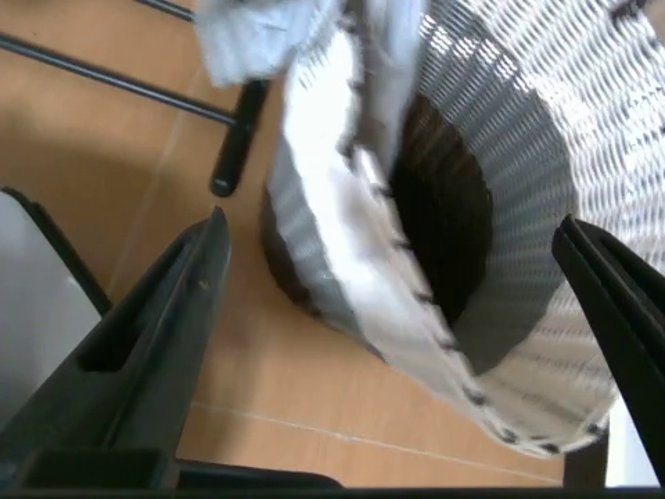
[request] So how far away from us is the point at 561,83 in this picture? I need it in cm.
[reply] about 47.2 centimetres
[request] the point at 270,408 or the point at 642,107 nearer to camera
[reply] the point at 642,107
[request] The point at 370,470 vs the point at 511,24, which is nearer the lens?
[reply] the point at 511,24
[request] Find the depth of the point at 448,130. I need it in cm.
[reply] about 66.2 centimetres
